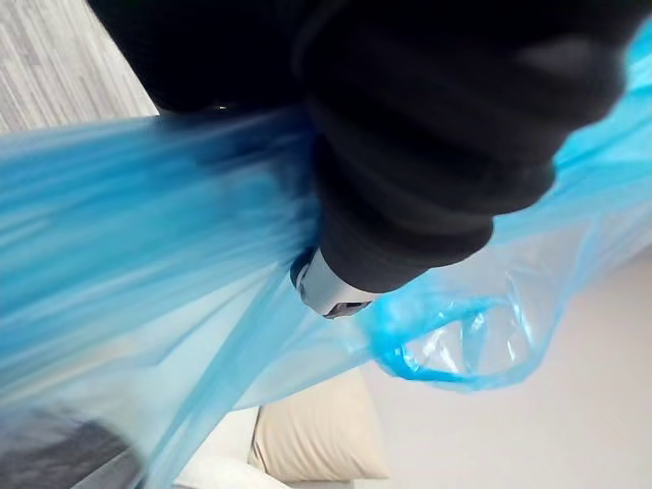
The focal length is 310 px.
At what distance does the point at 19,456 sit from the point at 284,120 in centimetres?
25.6

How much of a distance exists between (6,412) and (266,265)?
15.1cm

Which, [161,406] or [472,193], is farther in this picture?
[161,406]

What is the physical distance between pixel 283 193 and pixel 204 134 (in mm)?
28

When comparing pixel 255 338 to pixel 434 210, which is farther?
pixel 255 338

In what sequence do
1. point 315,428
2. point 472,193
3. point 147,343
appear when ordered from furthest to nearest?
point 315,428
point 147,343
point 472,193

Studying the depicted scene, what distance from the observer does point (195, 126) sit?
0.272ft

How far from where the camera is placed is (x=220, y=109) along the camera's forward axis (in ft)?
0.256

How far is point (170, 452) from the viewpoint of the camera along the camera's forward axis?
197 millimetres

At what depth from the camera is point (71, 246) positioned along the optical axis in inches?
3.96

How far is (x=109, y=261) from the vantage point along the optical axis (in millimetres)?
105

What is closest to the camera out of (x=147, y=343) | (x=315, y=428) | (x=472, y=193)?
(x=472, y=193)

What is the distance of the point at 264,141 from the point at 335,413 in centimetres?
86.9

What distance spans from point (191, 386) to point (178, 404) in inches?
0.54

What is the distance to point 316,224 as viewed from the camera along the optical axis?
105mm

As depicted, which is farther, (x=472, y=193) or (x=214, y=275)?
(x=214, y=275)

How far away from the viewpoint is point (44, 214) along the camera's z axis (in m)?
0.094

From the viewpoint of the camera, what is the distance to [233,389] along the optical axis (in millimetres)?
191

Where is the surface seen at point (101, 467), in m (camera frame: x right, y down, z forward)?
(-0.162, 0.149, 0.215)

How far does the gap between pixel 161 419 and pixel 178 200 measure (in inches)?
5.22

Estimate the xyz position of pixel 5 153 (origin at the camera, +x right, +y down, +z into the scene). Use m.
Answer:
(-0.092, -0.029, 0.086)

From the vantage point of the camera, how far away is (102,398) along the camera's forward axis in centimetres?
15.2

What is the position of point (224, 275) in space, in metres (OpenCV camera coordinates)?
(-0.045, 0.009, 0.126)
